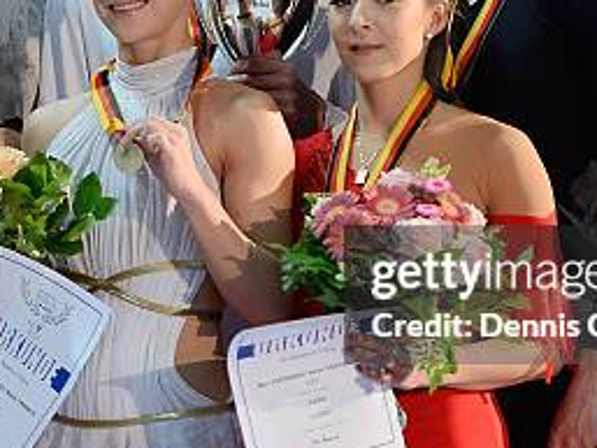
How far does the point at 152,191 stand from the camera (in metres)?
6.39

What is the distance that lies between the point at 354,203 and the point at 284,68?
780mm

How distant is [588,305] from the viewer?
6713 mm

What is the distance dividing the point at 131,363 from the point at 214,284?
169mm

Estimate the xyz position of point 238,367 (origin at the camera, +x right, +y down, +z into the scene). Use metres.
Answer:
(-0.08, 0.20, 6.08)

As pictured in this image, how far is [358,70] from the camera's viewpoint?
6.45 m

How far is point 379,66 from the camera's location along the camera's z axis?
6.42 metres

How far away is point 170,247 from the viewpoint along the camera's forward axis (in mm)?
6371

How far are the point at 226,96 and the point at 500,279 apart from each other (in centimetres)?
64

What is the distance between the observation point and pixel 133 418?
251 inches

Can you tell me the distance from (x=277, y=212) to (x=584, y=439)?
62 centimetres

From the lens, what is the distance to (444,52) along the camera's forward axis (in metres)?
6.74

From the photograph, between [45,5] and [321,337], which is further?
[45,5]

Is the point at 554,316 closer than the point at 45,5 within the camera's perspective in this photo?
Yes

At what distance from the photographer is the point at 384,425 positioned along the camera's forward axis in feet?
19.8

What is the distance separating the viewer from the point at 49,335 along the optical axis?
623 cm

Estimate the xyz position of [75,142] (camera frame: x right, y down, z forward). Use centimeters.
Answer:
(-34, -12, 654)

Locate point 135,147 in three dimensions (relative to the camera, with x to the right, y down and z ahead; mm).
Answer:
(-239, -112, 6339)

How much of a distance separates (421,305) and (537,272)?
36 centimetres

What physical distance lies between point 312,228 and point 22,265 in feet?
1.57

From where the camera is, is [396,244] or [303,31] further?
[303,31]
